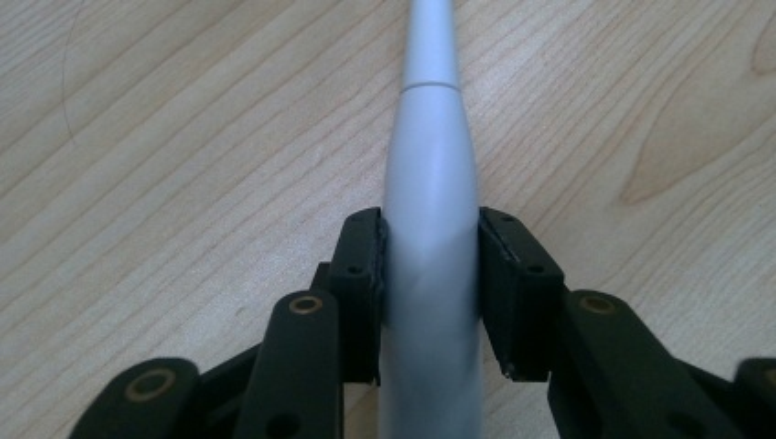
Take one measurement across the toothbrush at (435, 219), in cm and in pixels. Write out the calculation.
Real span ≈ 2.0 cm
Edges: (387, 219), (476, 219)
Span in pixels = 476 − 387 = 89 px
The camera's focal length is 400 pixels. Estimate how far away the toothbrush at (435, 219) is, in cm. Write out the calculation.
Depth = focal length × real span ÷ span in pixels = 400 × 2.0 ÷ 89 = 9.0 cm
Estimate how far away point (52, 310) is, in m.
0.111
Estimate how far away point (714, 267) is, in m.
0.111
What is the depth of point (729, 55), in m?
0.117
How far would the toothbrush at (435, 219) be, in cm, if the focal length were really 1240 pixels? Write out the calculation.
Depth = focal length × real span ÷ span in pixels = 1240 × 2.0 ÷ 89 = 27.9 cm
